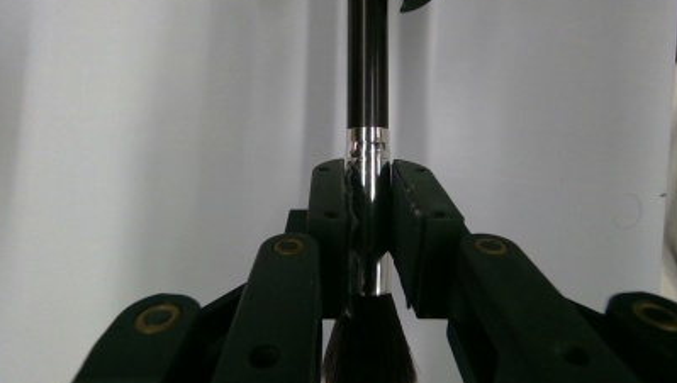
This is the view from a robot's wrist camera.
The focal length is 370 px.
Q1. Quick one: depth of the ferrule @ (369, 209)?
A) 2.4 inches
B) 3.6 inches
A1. B) 3.6 inches

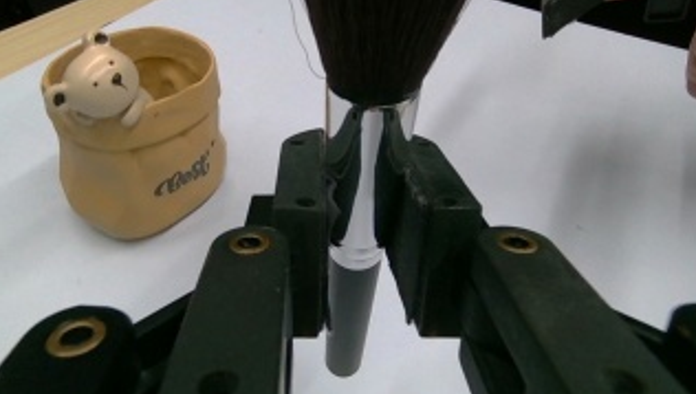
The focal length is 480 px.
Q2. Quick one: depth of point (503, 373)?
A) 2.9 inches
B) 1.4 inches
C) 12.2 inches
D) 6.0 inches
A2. A) 2.9 inches

